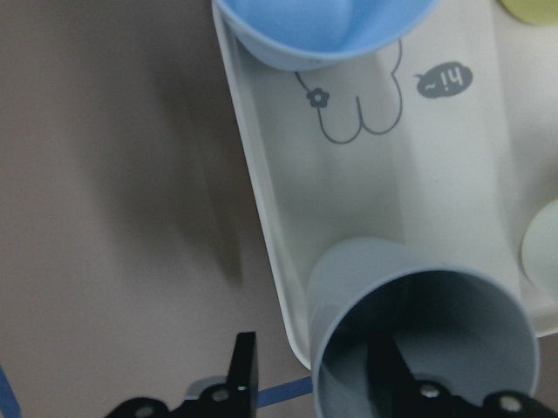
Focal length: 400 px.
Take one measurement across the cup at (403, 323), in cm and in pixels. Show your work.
Real size ≈ 7.3 cm
Endpoints: (310, 331), (524, 314)
Size in the image = √((524 − 310)² + (331 − 314)²) = 215 px
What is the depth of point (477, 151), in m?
0.204
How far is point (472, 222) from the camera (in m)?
0.209
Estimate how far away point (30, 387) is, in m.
0.205
